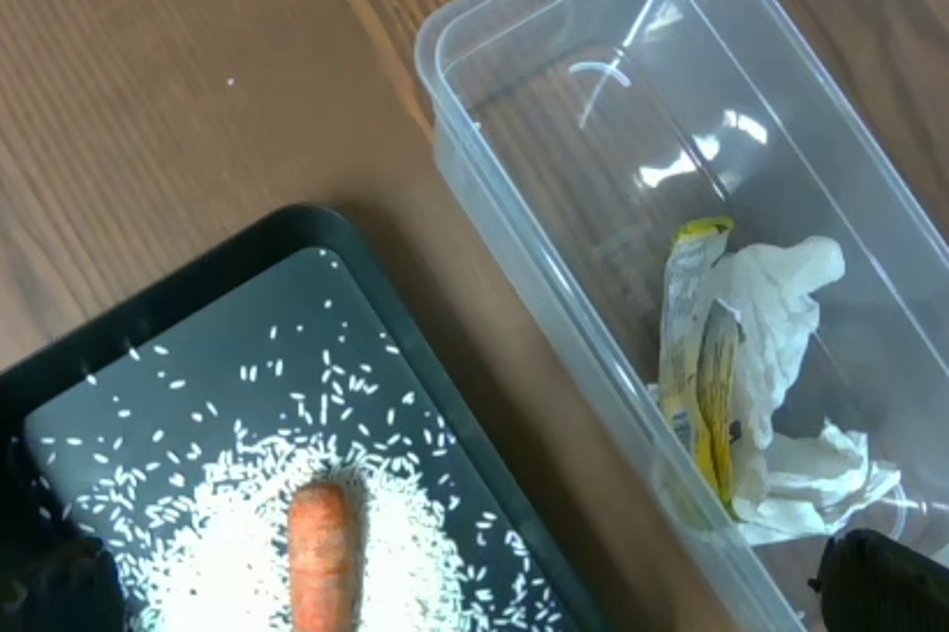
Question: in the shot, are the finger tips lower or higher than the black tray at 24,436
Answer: In the shot, the finger tips appear lower than the black tray at 24,436.

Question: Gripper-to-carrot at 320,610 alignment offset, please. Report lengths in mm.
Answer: That's 60 mm to the left and 178 mm down.

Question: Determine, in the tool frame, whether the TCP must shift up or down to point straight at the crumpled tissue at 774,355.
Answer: In the tool frame, pointing straight at the crumpled tissue at 774,355 requires the gripper to move down.

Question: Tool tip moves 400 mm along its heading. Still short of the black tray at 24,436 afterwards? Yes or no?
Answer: no

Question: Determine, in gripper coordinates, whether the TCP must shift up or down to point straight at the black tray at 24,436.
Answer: For pointing at the black tray at 24,436, the required vertical shift in the gripper's frame is down.

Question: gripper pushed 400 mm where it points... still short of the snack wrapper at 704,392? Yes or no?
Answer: no

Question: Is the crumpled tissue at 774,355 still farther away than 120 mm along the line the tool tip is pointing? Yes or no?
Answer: yes

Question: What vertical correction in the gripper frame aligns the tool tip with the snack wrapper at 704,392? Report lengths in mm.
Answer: The up/down move of the end effector in its own frame that lines it up with the snack wrapper at 704,392 is 88 mm down.

